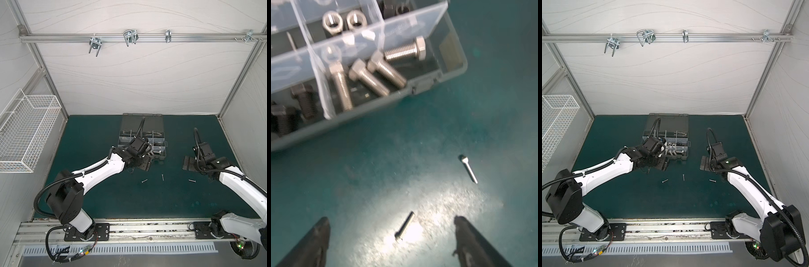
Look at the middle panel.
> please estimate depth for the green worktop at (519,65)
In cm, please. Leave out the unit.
25.5
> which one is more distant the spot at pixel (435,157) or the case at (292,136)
spot at pixel (435,157)
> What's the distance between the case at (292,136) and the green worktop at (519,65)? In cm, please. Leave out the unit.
30.2
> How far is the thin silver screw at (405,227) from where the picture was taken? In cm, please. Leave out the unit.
20.6
